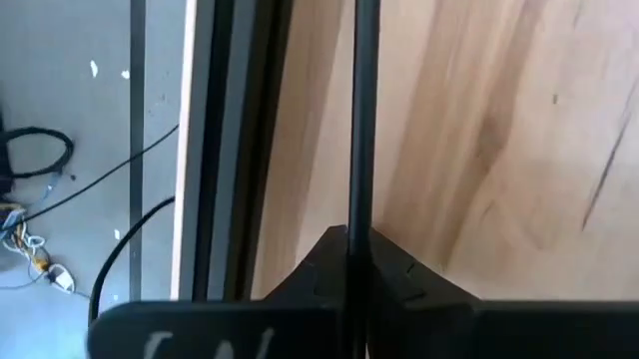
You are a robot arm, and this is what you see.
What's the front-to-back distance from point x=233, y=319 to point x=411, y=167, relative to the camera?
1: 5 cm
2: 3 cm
1
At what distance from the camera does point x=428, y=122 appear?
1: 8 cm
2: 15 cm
1
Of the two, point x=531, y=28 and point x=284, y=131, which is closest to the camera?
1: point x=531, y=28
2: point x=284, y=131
1
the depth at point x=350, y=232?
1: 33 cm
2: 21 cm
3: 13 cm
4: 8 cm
4
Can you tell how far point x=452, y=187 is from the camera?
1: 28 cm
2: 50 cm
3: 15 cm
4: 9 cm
4
